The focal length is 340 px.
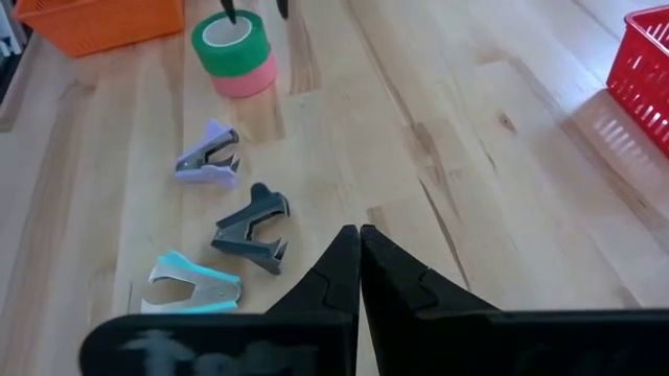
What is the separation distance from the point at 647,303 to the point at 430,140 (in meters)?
0.163

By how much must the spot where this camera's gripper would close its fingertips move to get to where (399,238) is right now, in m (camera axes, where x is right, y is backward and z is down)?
(0.034, -0.117, 0.015)

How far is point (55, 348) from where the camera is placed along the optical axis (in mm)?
209

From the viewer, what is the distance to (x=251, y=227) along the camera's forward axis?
22.6 centimetres

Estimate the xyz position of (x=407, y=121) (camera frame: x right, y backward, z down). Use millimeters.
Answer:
(61, -278, -54)

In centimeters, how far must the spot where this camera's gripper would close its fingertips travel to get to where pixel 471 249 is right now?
13.5

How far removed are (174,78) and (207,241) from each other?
0.617 feet

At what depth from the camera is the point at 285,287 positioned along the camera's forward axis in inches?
8.51

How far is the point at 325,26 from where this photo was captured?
1.170 feet

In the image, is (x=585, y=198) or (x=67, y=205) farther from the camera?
(x=67, y=205)

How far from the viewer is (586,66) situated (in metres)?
0.291

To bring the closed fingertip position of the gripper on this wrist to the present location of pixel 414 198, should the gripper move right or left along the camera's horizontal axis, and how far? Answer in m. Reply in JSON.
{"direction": "right", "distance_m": 0.047}

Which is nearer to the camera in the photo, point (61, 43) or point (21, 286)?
point (21, 286)

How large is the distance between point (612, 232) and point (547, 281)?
0.188 ft

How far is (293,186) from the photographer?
0.255 m

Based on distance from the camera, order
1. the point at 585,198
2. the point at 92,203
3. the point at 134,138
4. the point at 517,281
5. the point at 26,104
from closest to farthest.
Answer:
1. the point at 517,281
2. the point at 585,198
3. the point at 92,203
4. the point at 134,138
5. the point at 26,104

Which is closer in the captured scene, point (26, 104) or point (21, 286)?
point (21, 286)

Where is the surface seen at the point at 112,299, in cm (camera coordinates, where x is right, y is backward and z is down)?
(-14.5, -22.2, 7.4)

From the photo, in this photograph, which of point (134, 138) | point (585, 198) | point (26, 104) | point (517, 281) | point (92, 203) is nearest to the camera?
point (517, 281)

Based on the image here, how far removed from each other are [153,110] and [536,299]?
338mm

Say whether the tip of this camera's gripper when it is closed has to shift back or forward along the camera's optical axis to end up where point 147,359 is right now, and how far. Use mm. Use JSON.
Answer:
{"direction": "back", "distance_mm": 73}

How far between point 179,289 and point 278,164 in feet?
0.369

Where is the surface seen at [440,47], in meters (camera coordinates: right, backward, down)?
(0.103, -0.321, -0.132)

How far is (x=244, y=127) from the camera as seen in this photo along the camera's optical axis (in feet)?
0.955

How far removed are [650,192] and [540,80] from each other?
0.118 meters

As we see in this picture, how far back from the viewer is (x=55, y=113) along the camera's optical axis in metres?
0.326

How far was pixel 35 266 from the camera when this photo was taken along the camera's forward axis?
0.789ft
